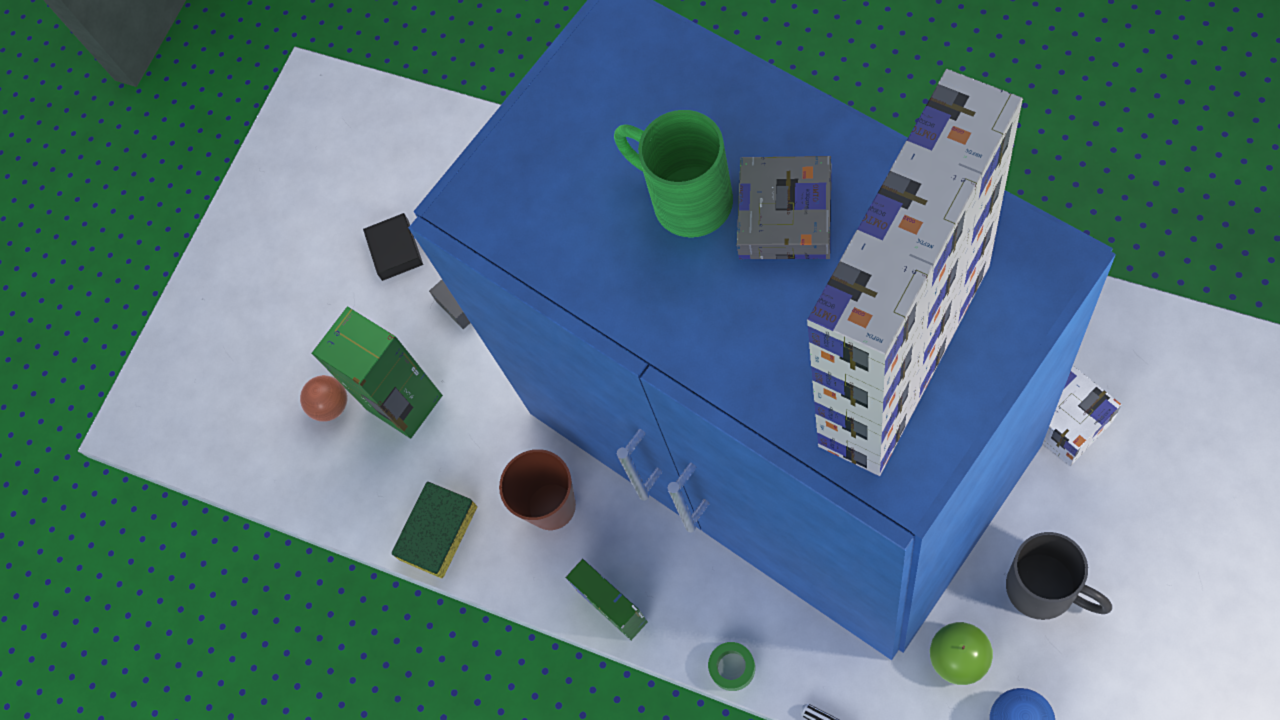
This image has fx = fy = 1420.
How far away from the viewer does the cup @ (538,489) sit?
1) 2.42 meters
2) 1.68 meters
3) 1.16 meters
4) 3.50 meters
2) 1.68 meters
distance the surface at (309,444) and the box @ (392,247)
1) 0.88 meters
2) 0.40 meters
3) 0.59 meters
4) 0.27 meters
4) 0.27 meters
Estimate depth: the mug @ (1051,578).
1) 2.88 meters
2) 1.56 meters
2) 1.56 meters
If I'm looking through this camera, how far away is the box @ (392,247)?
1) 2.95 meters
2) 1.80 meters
2) 1.80 meters
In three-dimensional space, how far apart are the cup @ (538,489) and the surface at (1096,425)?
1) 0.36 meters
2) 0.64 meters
2) 0.64 meters
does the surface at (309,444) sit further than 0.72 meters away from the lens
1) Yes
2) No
1) Yes
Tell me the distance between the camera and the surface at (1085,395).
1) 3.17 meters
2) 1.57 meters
2) 1.57 meters
